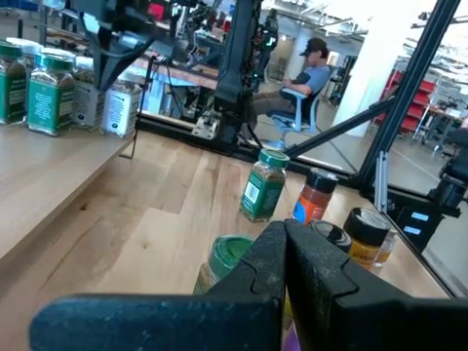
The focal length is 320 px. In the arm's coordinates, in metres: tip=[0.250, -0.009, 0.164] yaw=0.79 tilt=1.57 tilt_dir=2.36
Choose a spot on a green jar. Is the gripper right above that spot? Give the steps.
Green jar: pixel (51, 84)
Going straight down, the gripper lands: below the image
Error right in the image ≈ -0.277 m
Error up in the image ≈ 0.335 m
Image right, in the arm's axes = (cos(yaw), sin(yaw)) = (cos(0.79), sin(0.79)) = (0.704, 0.710)
Image up, in the arm's axes = (-sin(yaw), cos(yaw)) = (-0.710, 0.704)
Move = error right × image right + error up × image up = -0.277 × (0.704, 0.710) + 0.335 × (-0.710, 0.704) = (-0.433, 0.039) m
New position = tip + move = (0.250, -0.009) + (-0.433, 0.039) = (-0.183, 0.030) m
Length of the move = √((-0.433)² + 0.039²) = 0.435 m
Lined up (within 0.02 m)? 0.435 ≥ 0.02, so no
